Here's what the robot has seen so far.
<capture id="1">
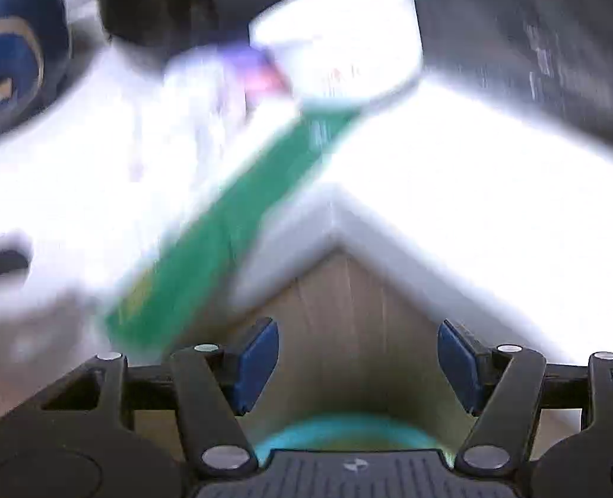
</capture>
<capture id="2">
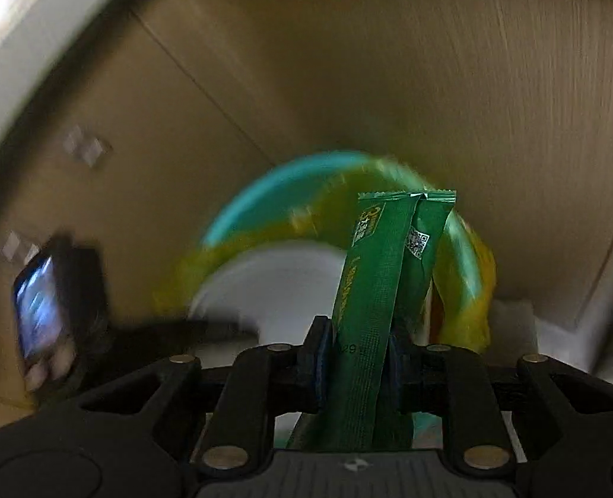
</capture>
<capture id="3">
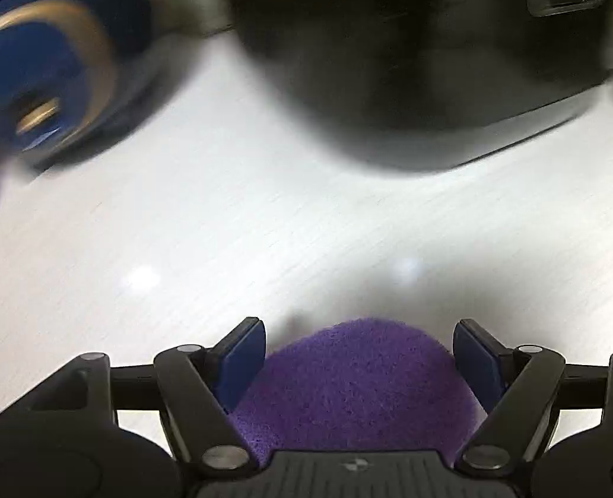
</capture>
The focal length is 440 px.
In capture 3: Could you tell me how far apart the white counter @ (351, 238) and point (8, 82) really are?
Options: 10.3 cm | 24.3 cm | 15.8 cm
24.3 cm

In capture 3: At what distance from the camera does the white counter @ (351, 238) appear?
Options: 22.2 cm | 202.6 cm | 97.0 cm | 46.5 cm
22.2 cm

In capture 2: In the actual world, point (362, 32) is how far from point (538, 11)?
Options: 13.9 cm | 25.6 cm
13.9 cm

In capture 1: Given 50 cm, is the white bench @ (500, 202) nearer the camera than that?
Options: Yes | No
Yes

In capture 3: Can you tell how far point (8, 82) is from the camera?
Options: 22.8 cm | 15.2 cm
22.8 cm

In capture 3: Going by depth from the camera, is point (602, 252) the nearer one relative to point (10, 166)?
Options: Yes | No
Yes

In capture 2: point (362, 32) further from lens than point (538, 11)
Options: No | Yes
Yes

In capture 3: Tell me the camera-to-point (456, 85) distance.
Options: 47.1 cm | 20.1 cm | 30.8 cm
20.1 cm

